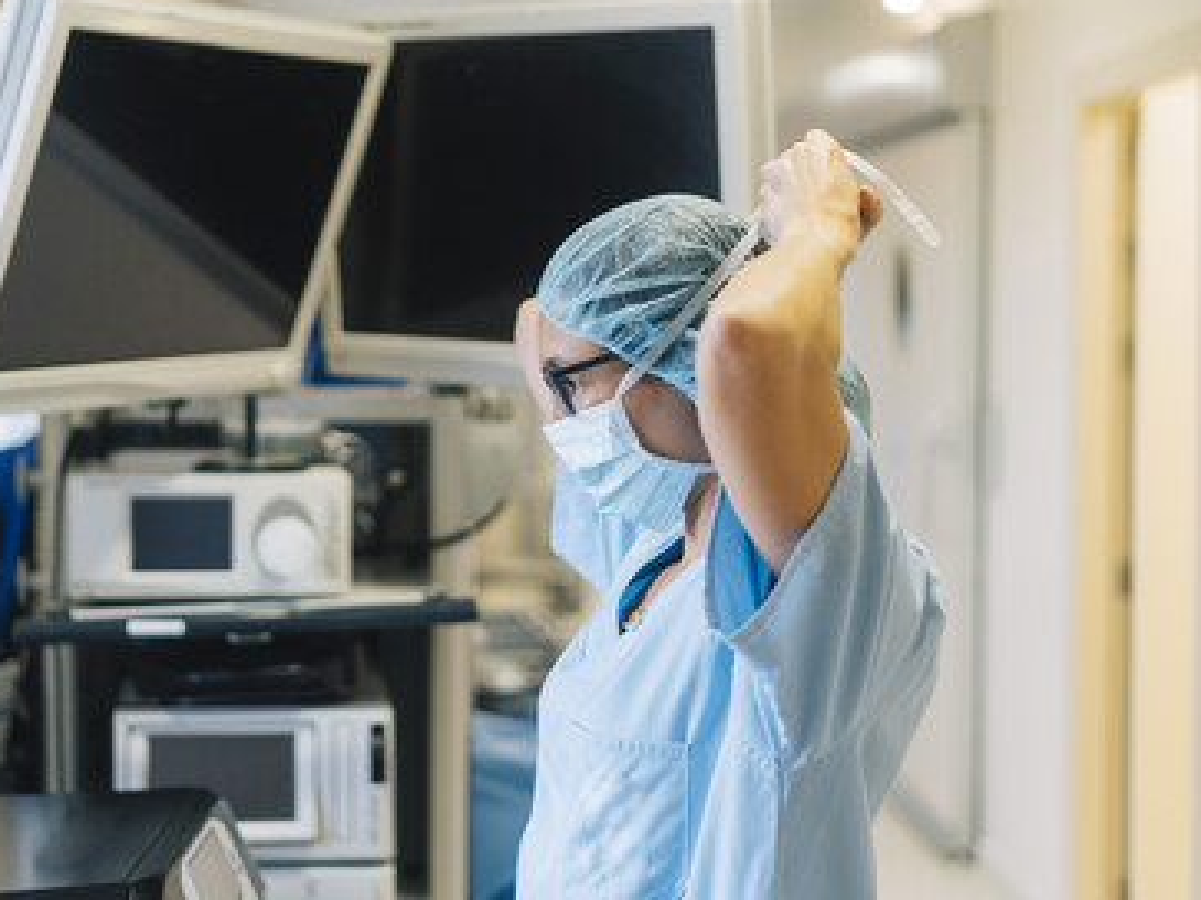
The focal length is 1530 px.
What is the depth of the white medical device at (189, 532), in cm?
180.7
